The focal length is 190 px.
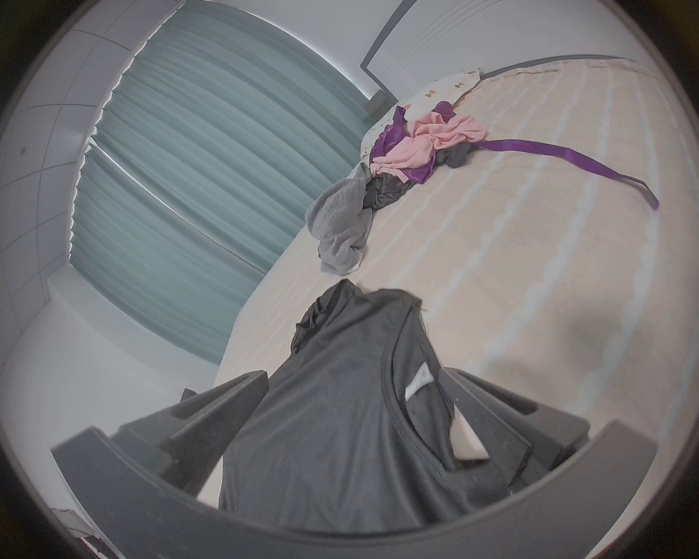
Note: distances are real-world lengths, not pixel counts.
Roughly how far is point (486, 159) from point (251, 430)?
2.197 ft

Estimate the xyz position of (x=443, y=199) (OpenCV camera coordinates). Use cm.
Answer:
(15.3, -13.0, 27.4)

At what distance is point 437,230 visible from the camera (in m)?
0.25

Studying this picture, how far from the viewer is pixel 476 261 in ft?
0.58

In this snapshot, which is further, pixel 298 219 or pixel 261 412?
pixel 298 219

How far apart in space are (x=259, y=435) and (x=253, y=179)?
157.4cm

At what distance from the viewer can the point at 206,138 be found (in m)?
1.01

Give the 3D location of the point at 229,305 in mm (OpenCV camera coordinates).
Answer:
(-1237, 268, 1741)

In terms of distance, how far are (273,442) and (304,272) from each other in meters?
0.46

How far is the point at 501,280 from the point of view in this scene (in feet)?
0.48

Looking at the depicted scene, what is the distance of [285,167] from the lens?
4.229ft

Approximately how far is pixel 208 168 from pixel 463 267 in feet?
5.79

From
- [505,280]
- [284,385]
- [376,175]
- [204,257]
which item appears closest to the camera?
[505,280]

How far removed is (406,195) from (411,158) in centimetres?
8.0

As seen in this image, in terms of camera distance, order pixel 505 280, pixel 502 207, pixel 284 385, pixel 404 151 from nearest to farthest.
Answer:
pixel 505 280, pixel 502 207, pixel 284 385, pixel 404 151

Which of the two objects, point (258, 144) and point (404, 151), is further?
point (258, 144)

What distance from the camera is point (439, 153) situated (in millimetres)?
317

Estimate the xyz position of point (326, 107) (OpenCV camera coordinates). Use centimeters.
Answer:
(-17.3, -132.8, 113.7)

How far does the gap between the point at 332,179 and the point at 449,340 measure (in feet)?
5.06

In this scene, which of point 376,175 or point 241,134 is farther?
point 241,134

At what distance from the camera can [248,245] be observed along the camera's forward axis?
1.51 meters

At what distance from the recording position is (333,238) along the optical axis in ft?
1.14

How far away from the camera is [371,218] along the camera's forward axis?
427 millimetres
